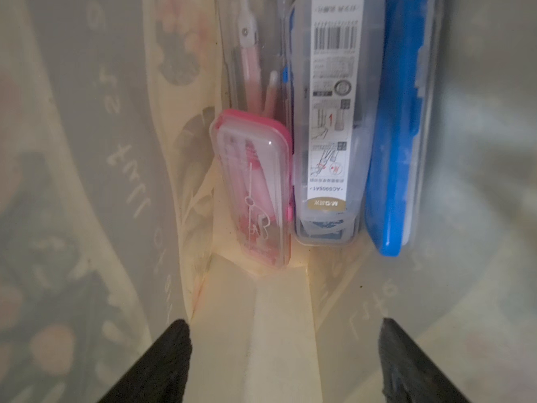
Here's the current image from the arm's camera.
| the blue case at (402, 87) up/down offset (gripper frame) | 65 mm up |
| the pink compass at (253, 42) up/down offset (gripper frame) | 80 mm up |
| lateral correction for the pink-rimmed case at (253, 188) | 23 mm to the left |
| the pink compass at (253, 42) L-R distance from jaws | 23 mm to the left |
